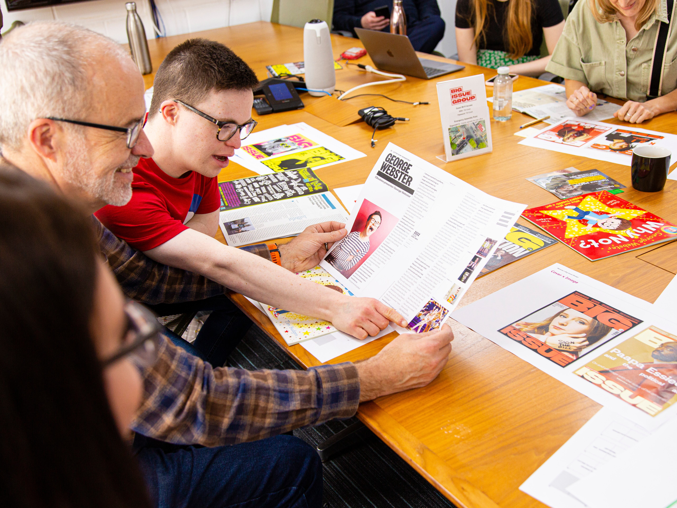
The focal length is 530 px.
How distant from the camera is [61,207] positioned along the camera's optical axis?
0.48 metres

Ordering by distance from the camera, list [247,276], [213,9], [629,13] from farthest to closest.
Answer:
[213,9], [629,13], [247,276]

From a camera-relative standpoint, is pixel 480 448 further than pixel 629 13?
No

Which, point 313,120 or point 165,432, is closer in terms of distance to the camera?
point 165,432

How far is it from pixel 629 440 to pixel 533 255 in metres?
0.53

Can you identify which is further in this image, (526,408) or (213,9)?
(213,9)

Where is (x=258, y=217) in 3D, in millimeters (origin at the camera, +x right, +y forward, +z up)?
(-229, 1515, 104)

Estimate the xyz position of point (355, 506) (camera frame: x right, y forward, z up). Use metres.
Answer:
(0.05, 1.55, -0.74)

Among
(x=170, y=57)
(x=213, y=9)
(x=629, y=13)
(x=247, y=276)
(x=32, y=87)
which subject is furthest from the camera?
(x=213, y=9)

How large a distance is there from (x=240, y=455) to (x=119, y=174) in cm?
61

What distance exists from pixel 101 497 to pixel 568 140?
1.72 metres

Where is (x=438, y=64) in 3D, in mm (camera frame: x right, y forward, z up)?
(514, 2694, 971)

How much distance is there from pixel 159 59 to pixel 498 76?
218 centimetres

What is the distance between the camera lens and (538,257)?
1198 mm

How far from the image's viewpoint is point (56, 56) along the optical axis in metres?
0.94

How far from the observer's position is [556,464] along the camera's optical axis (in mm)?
731

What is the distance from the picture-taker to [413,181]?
3.92 feet

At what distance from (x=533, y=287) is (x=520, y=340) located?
172 millimetres

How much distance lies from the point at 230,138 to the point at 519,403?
95cm

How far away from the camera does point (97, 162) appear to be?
3.33 ft

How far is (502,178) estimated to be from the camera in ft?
5.11

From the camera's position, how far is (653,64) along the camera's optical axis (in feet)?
6.42

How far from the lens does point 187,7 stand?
4494 millimetres
